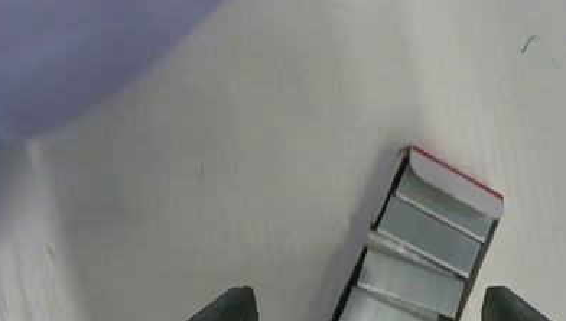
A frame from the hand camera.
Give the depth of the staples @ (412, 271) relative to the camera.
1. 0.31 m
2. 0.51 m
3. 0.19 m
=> 3
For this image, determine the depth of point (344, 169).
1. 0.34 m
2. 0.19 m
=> 2
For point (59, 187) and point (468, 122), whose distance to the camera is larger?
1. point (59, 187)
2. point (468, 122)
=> 2
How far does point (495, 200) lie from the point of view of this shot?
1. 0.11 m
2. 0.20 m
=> 2
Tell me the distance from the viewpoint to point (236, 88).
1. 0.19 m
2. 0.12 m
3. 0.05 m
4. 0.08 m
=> 1
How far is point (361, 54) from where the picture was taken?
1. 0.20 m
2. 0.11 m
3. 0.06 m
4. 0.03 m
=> 1
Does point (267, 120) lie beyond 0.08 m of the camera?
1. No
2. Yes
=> 2
